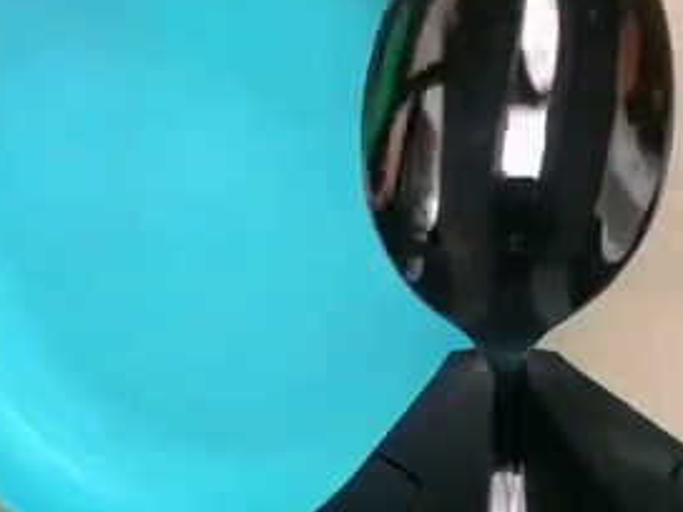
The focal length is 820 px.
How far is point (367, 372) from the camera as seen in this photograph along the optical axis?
0.889 ft

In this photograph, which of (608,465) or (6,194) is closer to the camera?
(608,465)

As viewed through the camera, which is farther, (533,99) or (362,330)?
(362,330)

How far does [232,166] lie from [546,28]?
196 millimetres

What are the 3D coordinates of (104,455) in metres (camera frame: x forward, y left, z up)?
(0.307, 0.084, -0.072)

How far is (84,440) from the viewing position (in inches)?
12.17

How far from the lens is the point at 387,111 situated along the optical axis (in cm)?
10.3

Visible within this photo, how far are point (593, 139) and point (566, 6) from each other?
16 mm

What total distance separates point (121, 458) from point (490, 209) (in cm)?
24.1

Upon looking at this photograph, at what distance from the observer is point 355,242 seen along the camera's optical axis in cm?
26.7

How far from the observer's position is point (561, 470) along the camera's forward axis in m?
0.080

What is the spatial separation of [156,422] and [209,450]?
0.076ft

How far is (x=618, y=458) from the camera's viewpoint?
7.2 centimetres

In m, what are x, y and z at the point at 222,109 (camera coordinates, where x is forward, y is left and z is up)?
(0.280, 0.039, 0.049)

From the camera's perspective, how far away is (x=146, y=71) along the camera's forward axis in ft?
0.949

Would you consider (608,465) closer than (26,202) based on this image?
Yes

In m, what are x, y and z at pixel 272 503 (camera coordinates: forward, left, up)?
(0.284, 0.023, -0.084)

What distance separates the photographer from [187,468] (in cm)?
29.9

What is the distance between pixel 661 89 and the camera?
101 millimetres

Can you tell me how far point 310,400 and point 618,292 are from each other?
4.32 inches

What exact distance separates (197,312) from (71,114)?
0.274 feet
